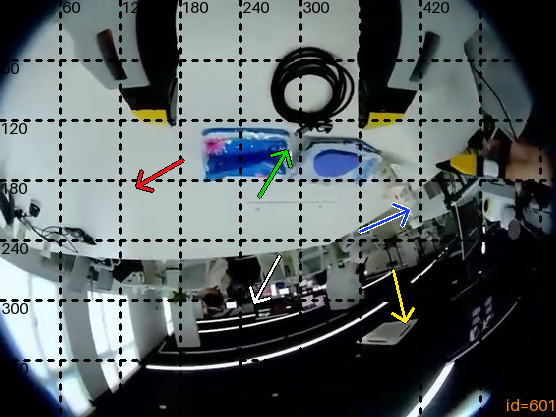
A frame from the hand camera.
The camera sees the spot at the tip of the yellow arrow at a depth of 87.3 in.
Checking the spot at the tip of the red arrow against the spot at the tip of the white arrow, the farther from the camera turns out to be the spot at the tip of the white arrow.
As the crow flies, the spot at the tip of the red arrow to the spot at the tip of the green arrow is 11.4 in.
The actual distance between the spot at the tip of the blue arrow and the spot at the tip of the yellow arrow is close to 143.2 in.
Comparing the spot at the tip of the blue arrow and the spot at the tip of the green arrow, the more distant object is the spot at the tip of the blue arrow.
